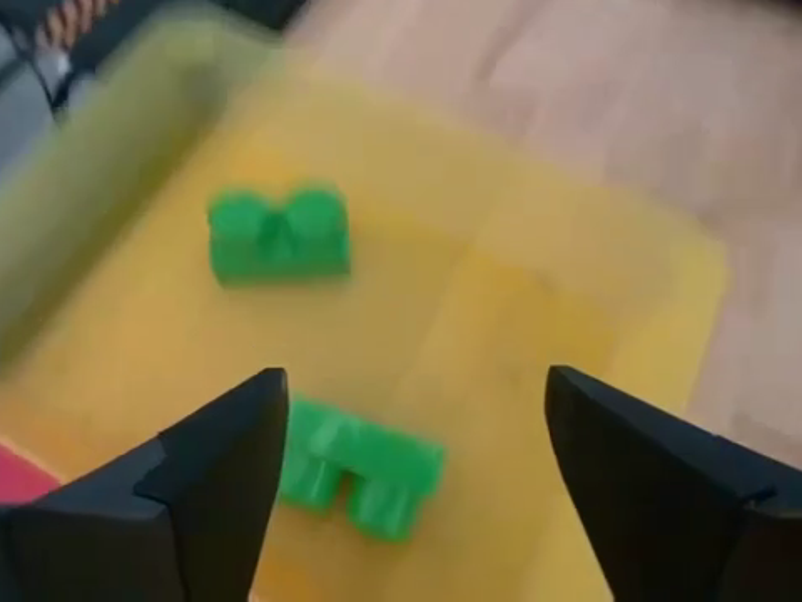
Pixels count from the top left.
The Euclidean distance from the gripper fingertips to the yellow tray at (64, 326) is 19.6 cm.
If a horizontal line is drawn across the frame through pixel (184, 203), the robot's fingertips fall below it.
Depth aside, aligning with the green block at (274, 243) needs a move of 5.0 cm to the left and 0.1 cm up.
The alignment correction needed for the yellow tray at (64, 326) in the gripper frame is 14.6 cm to the left and 3.5 cm down.
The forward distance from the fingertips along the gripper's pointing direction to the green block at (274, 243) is 13.2 cm.
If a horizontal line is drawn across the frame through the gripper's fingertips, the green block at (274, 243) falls above it.
